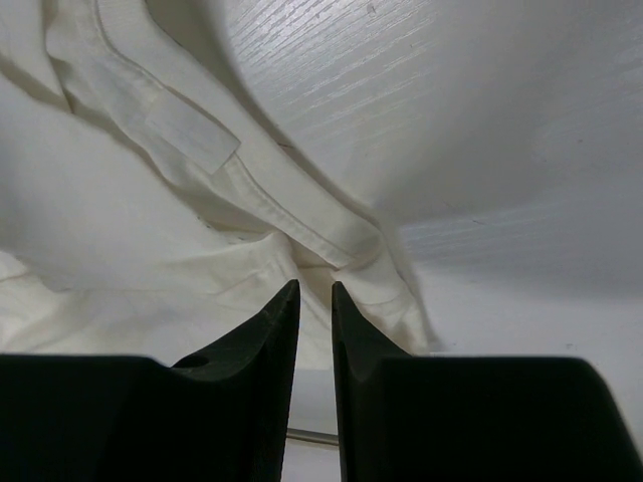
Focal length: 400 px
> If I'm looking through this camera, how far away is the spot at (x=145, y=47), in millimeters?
about 124 millimeters
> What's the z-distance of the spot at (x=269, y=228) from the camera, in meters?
about 0.165 meters
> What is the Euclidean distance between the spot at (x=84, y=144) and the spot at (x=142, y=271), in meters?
about 0.086 meters
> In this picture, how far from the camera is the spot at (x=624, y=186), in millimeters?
about 107 millimeters
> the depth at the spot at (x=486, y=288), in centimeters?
about 15.1 centimeters
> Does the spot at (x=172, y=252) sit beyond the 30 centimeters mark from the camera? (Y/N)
N
